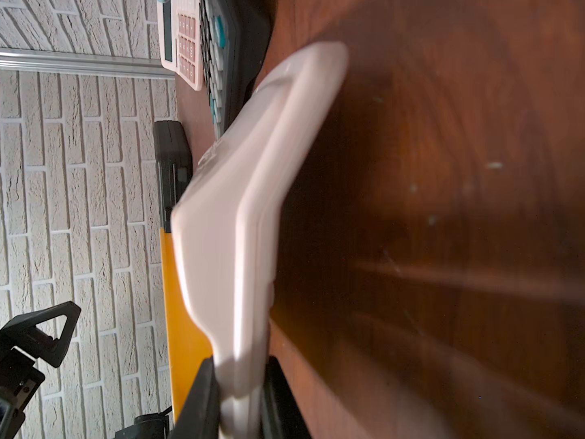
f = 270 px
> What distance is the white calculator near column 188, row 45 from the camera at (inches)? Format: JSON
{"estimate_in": 11.8}
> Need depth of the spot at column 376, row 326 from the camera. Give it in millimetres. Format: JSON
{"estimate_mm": 90}
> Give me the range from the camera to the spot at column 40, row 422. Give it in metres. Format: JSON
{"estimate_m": 0.552}
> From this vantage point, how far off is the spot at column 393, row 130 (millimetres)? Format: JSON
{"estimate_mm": 76}
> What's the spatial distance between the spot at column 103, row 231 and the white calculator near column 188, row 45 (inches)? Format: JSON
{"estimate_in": 21.8}
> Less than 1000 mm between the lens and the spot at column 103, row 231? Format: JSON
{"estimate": true}
